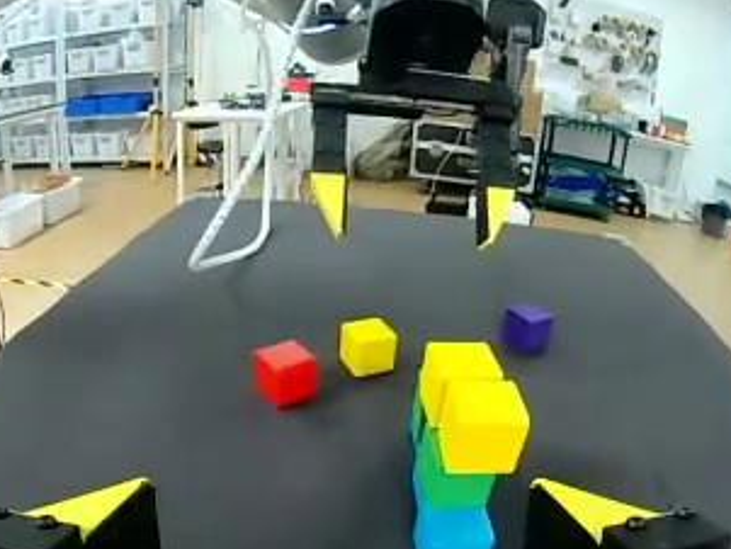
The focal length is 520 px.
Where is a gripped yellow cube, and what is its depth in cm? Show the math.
Pixel: (450, 360)
Opposite edges: (420, 392), (488, 345)
Span in pixels = √((488 - 420)² + (392 - 345)²) = 83 px
True span ≈ 3.9 cm
Depth = focal length × true span / span in pixels = 520 × 3.9 / 83 = 24.4 cm
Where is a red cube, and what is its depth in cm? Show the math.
Pixel: (282, 368)
Opposite edges: (278, 343), (296, 403)
Span in pixels = √((296 - 278)² + (403 - 343)²) = 63 px
True span ≈ 4.2 cm
Depth = focal length × true span / span in pixels = 520 × 4.2 / 63 = 34.7 cm
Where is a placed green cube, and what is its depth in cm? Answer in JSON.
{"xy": [445, 489], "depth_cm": 21.6}
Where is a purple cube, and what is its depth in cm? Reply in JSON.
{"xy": [525, 326], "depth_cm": 40.6}
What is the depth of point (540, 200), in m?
3.851
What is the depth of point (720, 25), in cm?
345.7
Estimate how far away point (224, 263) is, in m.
0.532
